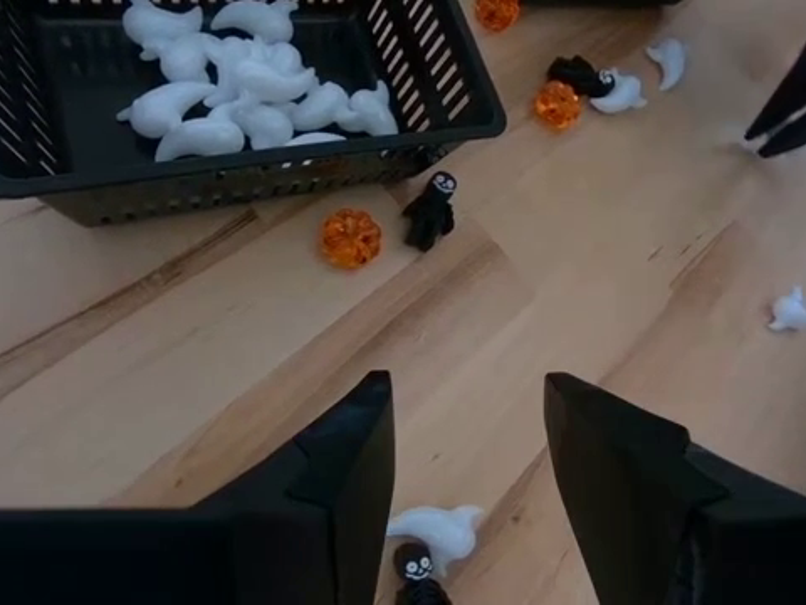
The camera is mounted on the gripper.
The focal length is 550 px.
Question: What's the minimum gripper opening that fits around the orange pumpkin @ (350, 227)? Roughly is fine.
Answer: Around 2cm, I'd say.

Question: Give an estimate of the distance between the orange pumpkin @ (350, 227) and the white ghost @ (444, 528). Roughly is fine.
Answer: About 12cm apart.

